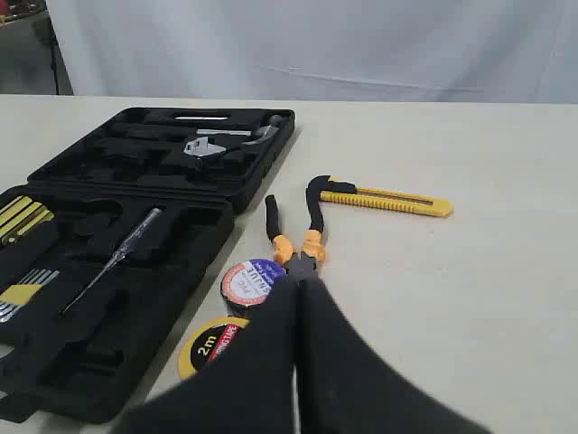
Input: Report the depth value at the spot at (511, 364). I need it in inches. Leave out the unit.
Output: 11.2
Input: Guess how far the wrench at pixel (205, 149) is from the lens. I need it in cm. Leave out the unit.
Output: 50.7
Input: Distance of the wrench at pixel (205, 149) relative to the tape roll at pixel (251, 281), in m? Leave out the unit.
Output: 0.213
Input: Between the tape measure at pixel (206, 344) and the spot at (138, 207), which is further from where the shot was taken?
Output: spot at (138, 207)
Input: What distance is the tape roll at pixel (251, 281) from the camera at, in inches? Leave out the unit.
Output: 13.5
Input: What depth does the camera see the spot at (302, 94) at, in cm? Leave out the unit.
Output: 89.1
